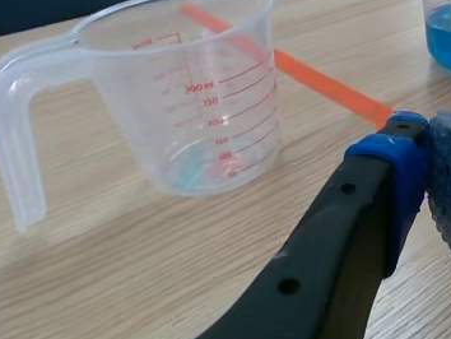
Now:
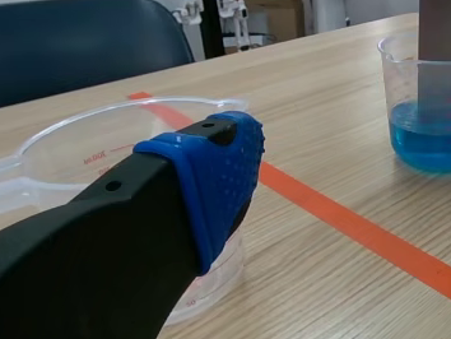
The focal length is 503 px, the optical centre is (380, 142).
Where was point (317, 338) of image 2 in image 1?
hidden
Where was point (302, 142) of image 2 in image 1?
[342, 47]
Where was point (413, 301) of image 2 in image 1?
hidden
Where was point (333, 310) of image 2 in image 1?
hidden
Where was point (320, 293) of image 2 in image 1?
hidden
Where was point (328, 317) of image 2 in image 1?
hidden
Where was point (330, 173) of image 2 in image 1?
[368, 75]
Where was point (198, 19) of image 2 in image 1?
out of view
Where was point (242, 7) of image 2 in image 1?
out of view
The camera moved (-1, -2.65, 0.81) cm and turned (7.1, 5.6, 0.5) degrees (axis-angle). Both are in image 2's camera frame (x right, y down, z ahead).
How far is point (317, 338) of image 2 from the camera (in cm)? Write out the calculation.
In image 1: hidden, so can't triangulate
Depth ≈ 22.6 cm
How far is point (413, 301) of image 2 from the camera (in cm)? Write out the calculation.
In image 1: hidden, so can't triangulate
Depth ≈ 24.7 cm
